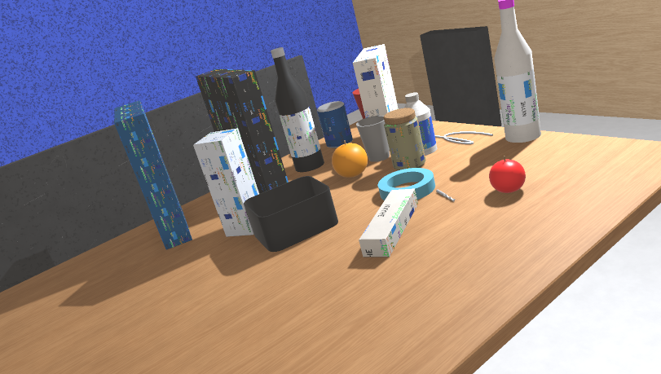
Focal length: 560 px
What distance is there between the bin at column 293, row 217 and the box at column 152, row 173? 1 foot
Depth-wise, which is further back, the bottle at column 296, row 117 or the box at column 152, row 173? the bottle
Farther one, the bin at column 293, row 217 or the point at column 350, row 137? the point at column 350, row 137
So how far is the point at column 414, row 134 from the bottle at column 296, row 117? 1 foot
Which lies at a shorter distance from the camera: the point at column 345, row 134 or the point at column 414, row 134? the point at column 414, row 134
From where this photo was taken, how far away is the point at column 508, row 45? 4 feet
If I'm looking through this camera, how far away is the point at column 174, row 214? 4 feet
